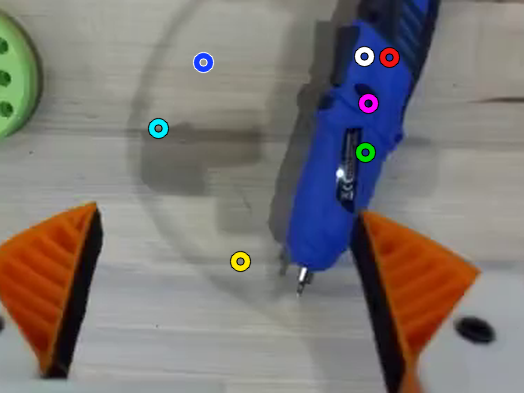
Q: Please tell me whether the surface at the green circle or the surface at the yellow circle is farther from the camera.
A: The surface at the yellow circle
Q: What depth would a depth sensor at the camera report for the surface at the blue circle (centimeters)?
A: ~32.4 centimetres
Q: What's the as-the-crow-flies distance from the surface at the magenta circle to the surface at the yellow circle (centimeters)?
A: ~14.2 centimetres
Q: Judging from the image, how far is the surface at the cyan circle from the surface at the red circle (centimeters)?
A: ~15.0 centimetres
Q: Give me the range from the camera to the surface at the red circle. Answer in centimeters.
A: ~29.4 centimetres
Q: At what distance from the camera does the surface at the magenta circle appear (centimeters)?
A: ~29.9 centimetres
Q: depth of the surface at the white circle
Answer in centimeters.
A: ~29.5 centimetres
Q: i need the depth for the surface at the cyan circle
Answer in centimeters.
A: ~33.4 centimetres
